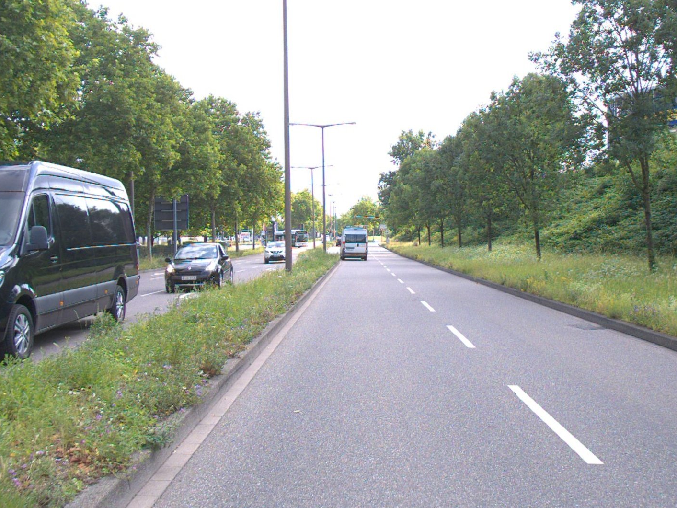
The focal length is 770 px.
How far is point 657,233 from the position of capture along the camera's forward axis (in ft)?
98.1

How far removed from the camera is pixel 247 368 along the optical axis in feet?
30.5

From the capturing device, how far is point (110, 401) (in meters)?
6.08

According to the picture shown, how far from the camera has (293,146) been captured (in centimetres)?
2717

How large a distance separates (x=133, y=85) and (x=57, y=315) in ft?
101

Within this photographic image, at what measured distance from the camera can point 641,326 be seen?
12910 mm

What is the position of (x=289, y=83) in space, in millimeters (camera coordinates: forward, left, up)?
(27026, 1700, 5678)

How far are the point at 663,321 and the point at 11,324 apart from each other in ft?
31.9

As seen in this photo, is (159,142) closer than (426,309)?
No

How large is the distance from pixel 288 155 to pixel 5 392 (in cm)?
2209

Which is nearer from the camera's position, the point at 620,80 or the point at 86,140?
the point at 620,80

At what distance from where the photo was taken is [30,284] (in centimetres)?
1084

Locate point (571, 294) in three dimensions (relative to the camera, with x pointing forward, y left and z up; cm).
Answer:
(1793, -548, -91)

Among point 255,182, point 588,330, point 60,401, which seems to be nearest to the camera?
point 60,401

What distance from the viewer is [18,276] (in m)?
10.6

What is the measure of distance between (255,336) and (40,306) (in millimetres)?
2883

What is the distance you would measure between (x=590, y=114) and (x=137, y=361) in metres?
20.9

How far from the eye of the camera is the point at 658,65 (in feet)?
72.2

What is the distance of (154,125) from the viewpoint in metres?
38.2

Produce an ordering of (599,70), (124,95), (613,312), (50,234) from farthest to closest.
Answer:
(124,95)
(599,70)
(613,312)
(50,234)

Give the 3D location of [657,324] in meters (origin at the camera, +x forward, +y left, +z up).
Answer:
(12.61, -5.28, -1.12)

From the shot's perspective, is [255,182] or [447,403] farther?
[255,182]

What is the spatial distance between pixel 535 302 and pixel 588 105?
21.2ft
